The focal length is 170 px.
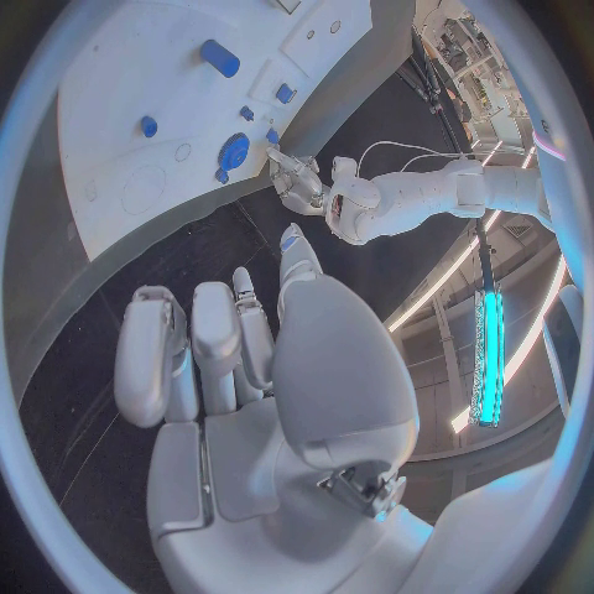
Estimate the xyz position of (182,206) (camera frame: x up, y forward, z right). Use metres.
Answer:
(0.127, 0.237, -0.191)

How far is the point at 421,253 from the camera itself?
990mm

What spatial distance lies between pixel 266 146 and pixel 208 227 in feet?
1.928

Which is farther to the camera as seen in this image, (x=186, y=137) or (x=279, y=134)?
(x=279, y=134)

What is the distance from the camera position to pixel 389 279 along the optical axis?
107.8 centimetres

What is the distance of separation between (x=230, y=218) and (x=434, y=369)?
120.81 inches

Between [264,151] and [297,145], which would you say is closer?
[264,151]

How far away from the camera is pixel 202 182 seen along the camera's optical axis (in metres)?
0.236

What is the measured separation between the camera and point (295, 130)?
0.338m

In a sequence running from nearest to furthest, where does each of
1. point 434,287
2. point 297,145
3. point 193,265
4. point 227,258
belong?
1. point 297,145
2. point 193,265
3. point 227,258
4. point 434,287

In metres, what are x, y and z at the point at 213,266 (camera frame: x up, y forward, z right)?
(0.119, 0.769, -0.389)

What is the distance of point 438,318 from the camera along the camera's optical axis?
1883mm

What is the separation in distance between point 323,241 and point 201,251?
28.22 inches

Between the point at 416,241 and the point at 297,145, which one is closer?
the point at 297,145

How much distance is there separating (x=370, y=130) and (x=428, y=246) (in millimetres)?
833

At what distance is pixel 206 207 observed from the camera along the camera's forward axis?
0.311 meters

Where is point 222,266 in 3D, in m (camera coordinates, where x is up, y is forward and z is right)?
(0.123, 0.803, -0.356)

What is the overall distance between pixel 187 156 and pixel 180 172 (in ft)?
0.074

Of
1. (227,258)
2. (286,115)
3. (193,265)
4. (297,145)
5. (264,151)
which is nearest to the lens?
(286,115)

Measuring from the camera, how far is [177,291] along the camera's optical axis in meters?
0.628

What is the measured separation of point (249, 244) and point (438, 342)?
292.3cm

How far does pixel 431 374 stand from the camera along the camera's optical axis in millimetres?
1964

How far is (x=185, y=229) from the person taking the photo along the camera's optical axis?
0.670m
